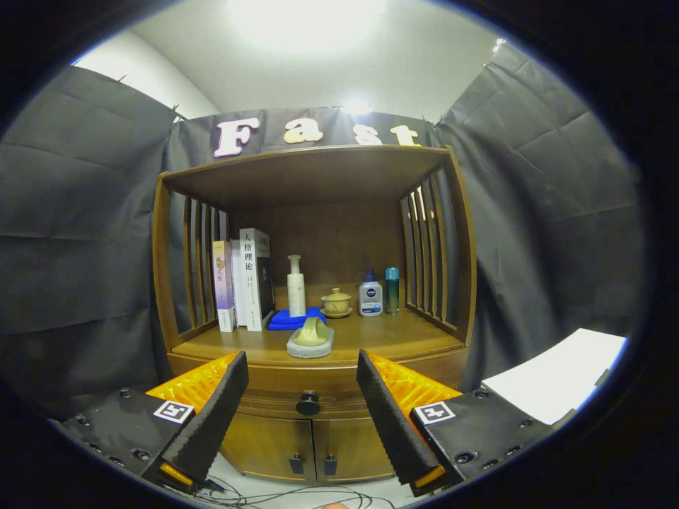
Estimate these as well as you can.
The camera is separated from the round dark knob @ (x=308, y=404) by 0.263 m.
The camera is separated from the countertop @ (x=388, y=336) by 0.422 m.
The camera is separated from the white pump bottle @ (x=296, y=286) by 0.563 m.
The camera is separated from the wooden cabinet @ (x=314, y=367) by 0.304 m.
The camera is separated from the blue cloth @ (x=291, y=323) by 0.493 m.
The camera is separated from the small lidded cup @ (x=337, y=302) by 0.576 m.
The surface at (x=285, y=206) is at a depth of 0.659 m.
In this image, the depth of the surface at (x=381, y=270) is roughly 0.675 m.
